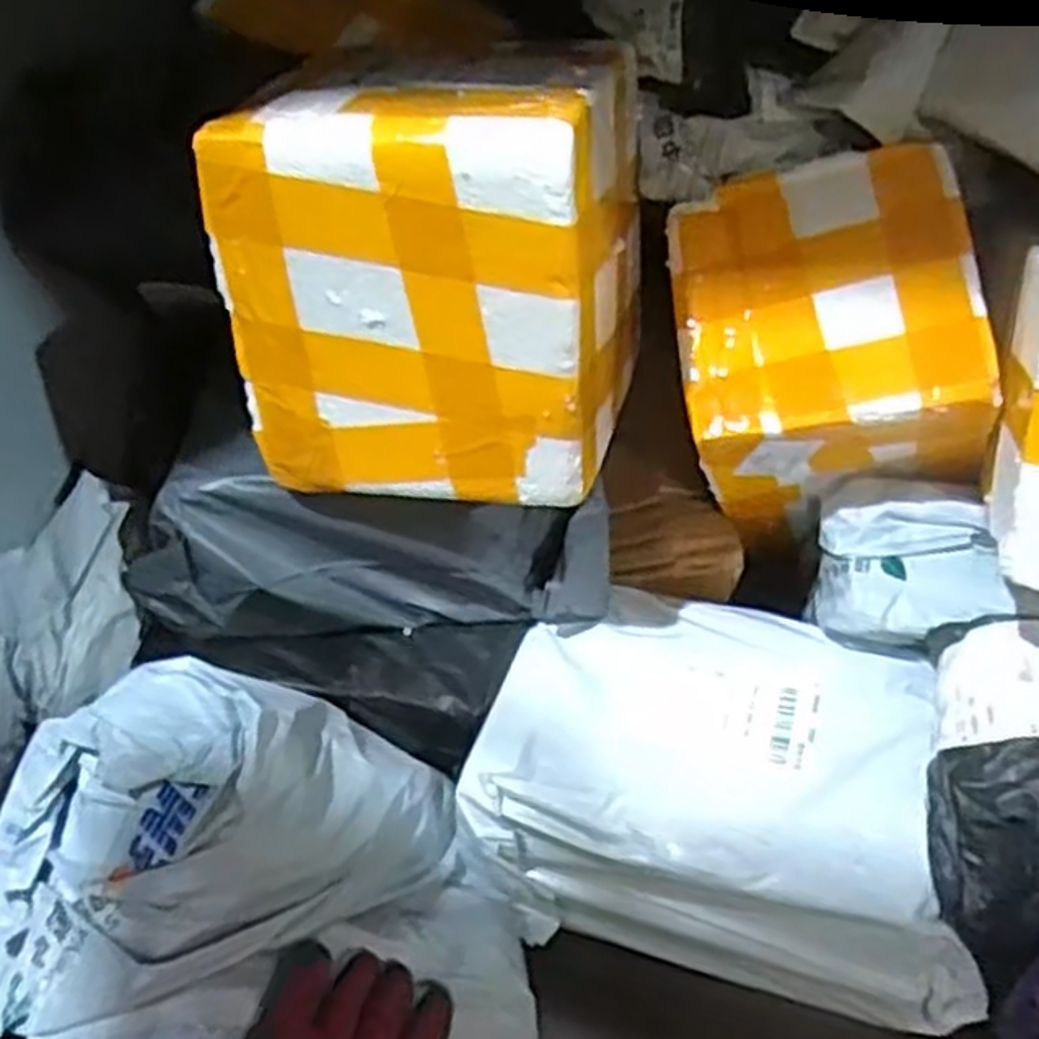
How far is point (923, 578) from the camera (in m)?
0.651
